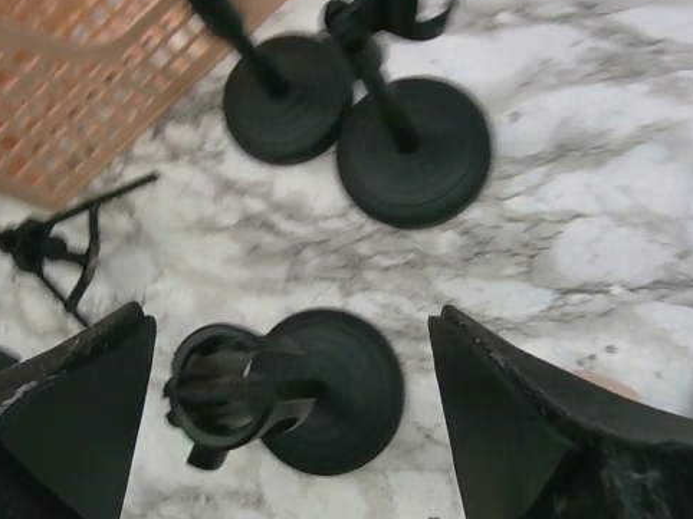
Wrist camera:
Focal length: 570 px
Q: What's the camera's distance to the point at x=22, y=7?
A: 16.2 in.
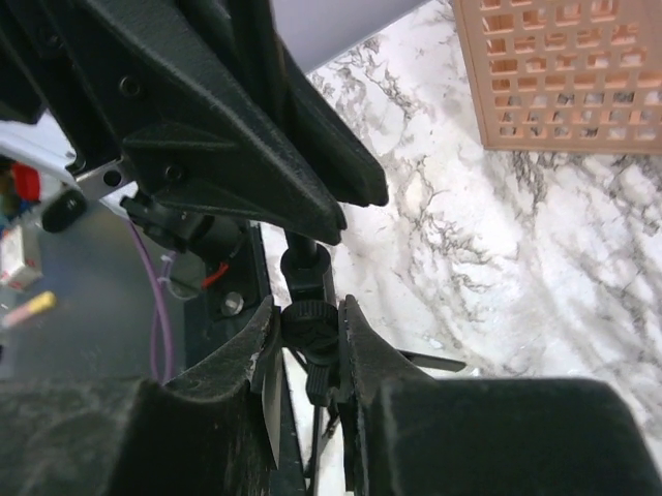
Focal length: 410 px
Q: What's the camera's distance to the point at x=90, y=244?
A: 26.5 in.
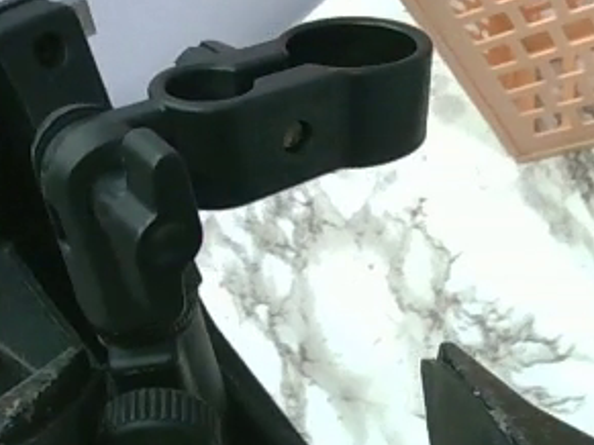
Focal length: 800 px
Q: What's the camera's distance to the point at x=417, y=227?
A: 19.7 in.
